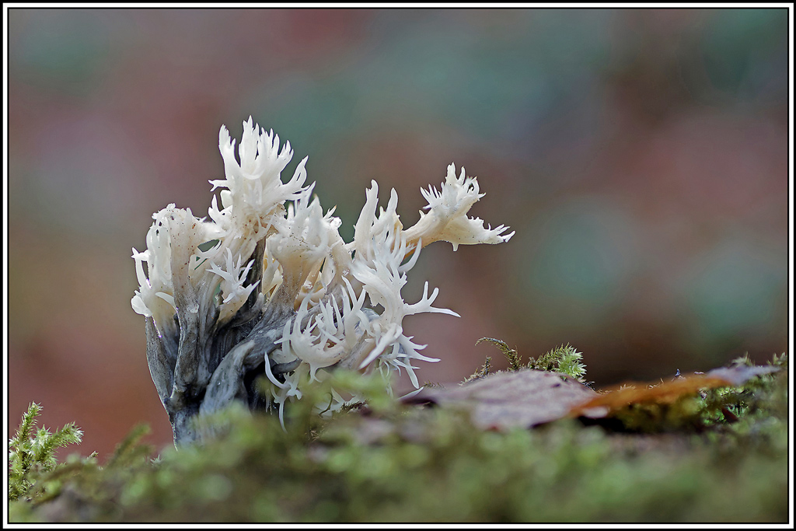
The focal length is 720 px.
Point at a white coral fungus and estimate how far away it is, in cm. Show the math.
Pixel: (294, 270)
Endpoints: (141, 283), (510, 235)
Size in the image = sqrt((510 - 141)^2 + (283 - 235)^2) = 372 px
Real size ≈ 5.6 cm
Distance from the camera = focal length * real size / size in the image = 720 * 5.6 / 372 = 10.8 cm
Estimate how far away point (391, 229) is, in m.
0.115
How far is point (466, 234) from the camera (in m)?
0.123
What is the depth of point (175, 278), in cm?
10.5
